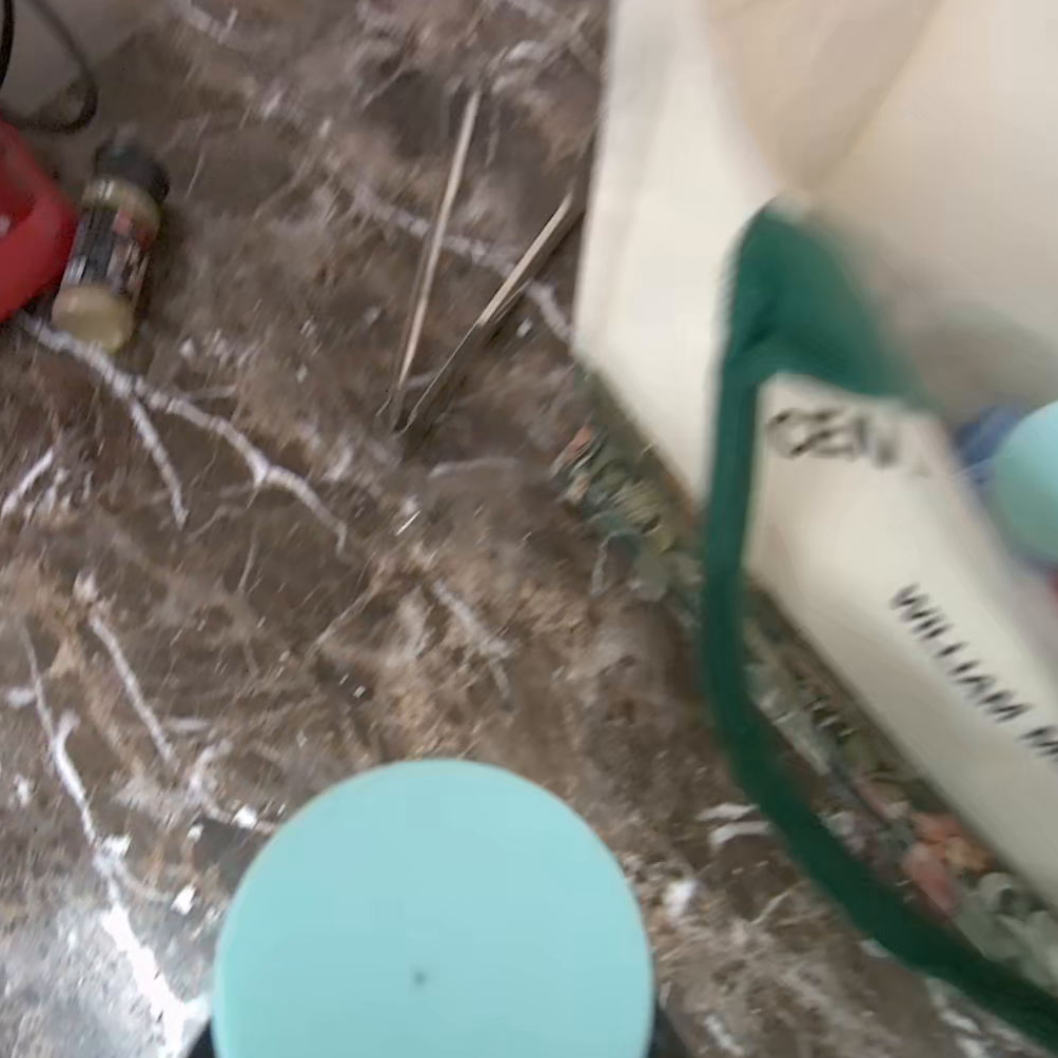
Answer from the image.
- the small spice jar near x=110, y=254 length estimate: 0.112 m
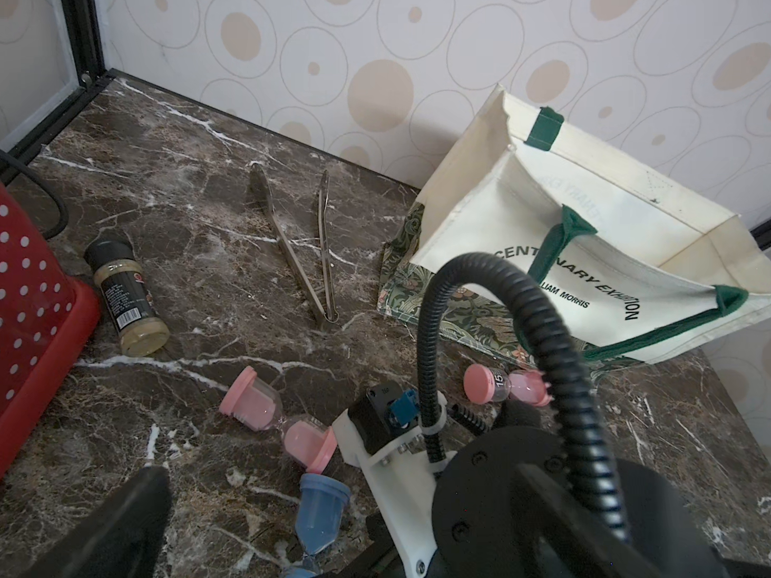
- the spice jar near x=126, y=294 length estimate: 0.113 m
